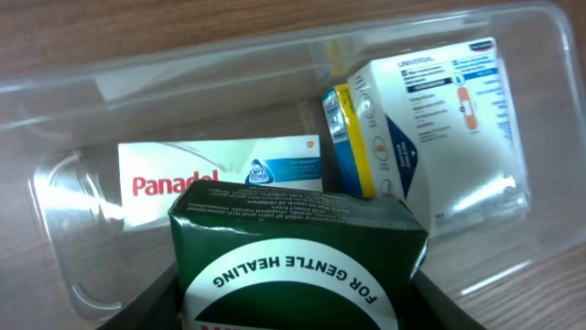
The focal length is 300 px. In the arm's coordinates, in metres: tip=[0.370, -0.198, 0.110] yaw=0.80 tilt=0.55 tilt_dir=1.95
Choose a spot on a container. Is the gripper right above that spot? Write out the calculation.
Container: pixel (236, 90)
Going straight down, the gripper lands at: (291, 270)
Error right in the picture ≈ -0.012 m
Error up in the picture ≈ 0.091 m
Picture right, in the arm's axes = (cos(yaw), sin(yaw)) = (cos(0.80), sin(0.80)) = (0.697, 0.717)
Picture up, in the arm's axes = (-sin(yaw), cos(yaw)) = (-0.717, 0.697)
Move = error right × picture right + error up × picture up = -0.012 × (0.697, 0.717) + 0.091 × (-0.717, 0.697) = (-0.074, 0.055) m
New position = tip + move = (0.370, -0.198) + (-0.074, 0.055) = (0.296, -0.143) m
Length of the move = √((-0.074)² + 0.055²) = 0.092 m
Lined up (within 0.02 m)? 0.092 ≥ 0.02, so no
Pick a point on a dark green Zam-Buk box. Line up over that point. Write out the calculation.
Dark green Zam-Buk box: pixel (299, 259)
Going straight down, the gripper lands at: (291, 270)
Error right in the picture ≈ -0.005 m, after correcting for the viewing angle (in raw pixels, the point is right of the landing spot)
Error up in the picture ≈ 0.011 m
Picture right, in the arm's axes = (cos(yaw), sin(yaw)) = (cos(0.80), sin(0.80)) = (0.697, 0.717)
Picture up, in the arm's axes = (-sin(yaw), cos(yaw)) = (-0.717, 0.697)
Move = error right × picture right + error up × picture up = -0.005 × (0.697, 0.717) + 0.011 × (-0.717, 0.697) = (-0.011, 0.004) m
New position = tip + move = (0.370, -0.198) + (-0.011, 0.004) = (0.359, -0.194) m
Length of the move = √((-0.011)² + 0.004²) = 0.012 m
Already lined up (within 0.02 m)? 0.012 < 0.02, so yes
